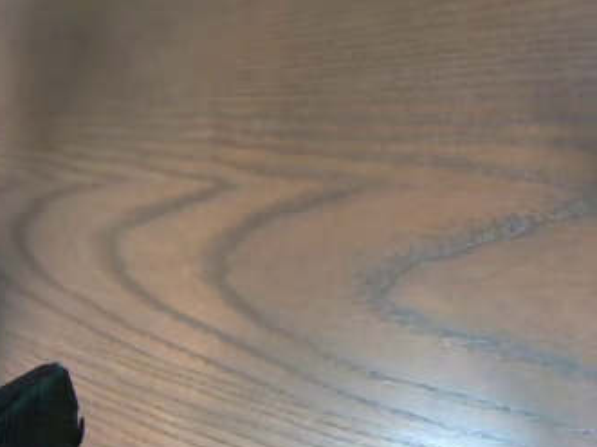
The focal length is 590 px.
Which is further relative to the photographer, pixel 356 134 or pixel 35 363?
pixel 35 363

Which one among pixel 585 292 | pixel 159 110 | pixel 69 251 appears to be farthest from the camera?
pixel 69 251

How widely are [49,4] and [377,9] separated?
33.2 centimetres

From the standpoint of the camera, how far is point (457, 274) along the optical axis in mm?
225

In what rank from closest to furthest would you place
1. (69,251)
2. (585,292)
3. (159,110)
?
(585,292), (159,110), (69,251)

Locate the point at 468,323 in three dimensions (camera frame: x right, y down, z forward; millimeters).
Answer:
(64, 38, 218)

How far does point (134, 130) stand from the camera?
1.234ft

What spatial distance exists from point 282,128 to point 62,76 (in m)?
0.235

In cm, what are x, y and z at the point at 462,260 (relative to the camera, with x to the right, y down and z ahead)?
(6.4, 1.4, 22.4)

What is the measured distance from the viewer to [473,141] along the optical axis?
0.231m

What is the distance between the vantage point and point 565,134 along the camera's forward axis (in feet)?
0.683

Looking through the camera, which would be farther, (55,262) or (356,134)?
(55,262)

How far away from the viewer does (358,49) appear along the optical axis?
277 millimetres

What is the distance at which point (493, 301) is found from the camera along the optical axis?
0.214 m

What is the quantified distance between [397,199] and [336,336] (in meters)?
0.064

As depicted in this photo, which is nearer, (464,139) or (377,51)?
(464,139)

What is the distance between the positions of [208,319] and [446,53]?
6.84 inches

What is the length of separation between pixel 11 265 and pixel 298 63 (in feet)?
0.876

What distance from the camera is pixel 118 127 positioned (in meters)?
0.388

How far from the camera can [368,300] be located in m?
0.247

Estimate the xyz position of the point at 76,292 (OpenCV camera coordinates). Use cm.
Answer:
(-13.6, 4.3, 37.8)

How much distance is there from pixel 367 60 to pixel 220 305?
0.140 meters

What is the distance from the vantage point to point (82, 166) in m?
0.404
